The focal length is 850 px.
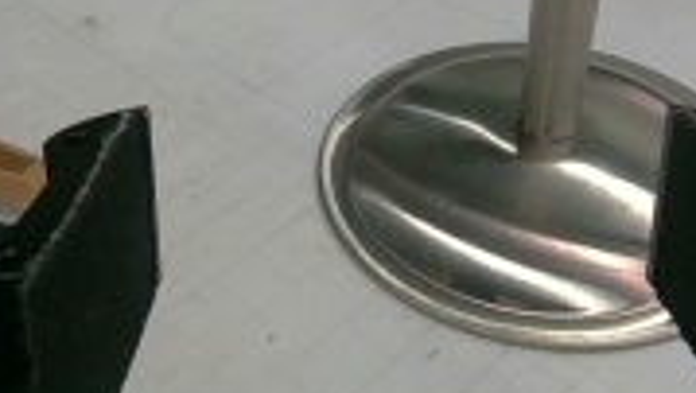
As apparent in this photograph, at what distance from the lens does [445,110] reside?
0.30 metres

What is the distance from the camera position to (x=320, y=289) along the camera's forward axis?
25.0 centimetres

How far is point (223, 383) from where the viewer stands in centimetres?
22.8

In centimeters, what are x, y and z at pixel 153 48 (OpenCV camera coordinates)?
(-8.2, -6.2, 34.8)

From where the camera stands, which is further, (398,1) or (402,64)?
(398,1)

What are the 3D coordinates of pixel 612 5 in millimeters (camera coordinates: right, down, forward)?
(114, -82, 363)

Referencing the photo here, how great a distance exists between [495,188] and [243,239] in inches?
3.18

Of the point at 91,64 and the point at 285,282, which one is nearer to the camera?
the point at 285,282

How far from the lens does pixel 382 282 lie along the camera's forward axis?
25.1cm

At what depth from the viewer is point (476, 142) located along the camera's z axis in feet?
0.94

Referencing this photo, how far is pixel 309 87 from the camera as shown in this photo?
12.75 inches

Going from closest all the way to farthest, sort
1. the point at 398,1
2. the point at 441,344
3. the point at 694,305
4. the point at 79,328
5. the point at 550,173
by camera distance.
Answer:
1. the point at 79,328
2. the point at 694,305
3. the point at 441,344
4. the point at 550,173
5. the point at 398,1

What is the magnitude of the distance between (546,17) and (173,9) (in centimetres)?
19.0

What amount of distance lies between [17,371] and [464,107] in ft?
0.81

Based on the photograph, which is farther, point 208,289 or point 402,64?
point 402,64

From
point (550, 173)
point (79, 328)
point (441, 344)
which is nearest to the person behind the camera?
point (79, 328)

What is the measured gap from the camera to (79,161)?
0.279 ft

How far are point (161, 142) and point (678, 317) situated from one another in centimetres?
22.7

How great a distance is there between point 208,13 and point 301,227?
0.463 feet

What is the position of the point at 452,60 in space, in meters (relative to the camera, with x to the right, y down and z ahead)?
(0.041, -0.053, 0.327)

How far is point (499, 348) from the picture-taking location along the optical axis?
0.23 m

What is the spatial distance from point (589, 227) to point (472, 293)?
42 millimetres

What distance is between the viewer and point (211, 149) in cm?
29.8
